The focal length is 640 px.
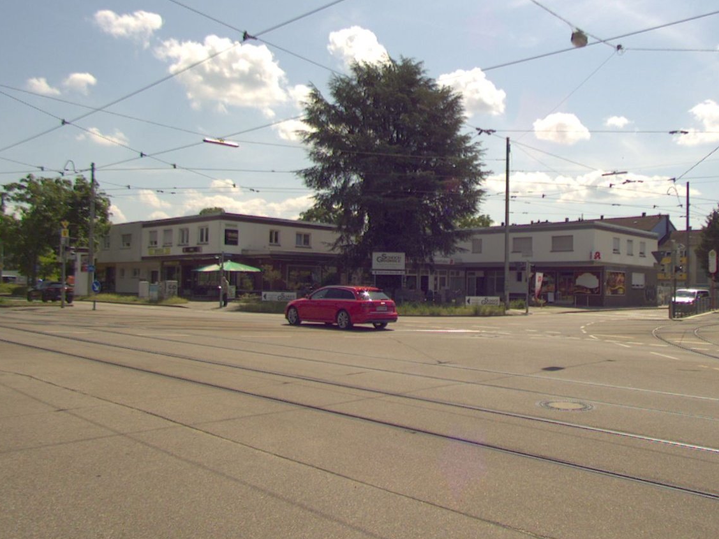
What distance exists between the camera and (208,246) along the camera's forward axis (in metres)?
54.2

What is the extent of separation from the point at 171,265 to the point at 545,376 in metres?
56.1

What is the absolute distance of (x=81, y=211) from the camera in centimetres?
5971

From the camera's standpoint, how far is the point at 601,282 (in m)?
52.9

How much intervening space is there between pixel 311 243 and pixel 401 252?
13.9 metres

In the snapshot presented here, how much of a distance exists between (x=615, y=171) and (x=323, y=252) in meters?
30.3

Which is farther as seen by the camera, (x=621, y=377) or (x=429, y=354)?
(x=429, y=354)

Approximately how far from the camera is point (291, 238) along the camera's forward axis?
5793cm

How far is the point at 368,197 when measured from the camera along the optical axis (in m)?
43.5

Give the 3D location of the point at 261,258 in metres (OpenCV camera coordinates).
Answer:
(-7.84, -0.85, 52.98)

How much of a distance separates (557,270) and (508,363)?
151 feet

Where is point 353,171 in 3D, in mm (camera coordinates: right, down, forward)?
(-326, -6796, 45839)

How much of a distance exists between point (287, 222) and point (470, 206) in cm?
1857

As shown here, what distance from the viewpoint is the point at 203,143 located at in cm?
2847

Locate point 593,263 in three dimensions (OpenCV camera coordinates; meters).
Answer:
(19.63, -0.46, 51.54)

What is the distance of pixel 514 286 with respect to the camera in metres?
59.3

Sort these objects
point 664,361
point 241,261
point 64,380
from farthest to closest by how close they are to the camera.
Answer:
point 241,261
point 664,361
point 64,380

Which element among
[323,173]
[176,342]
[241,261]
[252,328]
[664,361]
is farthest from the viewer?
[241,261]

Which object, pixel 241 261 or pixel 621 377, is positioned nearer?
pixel 621 377

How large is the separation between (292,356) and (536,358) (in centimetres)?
526

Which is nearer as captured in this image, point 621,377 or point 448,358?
point 621,377

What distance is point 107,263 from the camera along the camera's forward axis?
68411mm

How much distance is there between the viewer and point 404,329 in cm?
2205
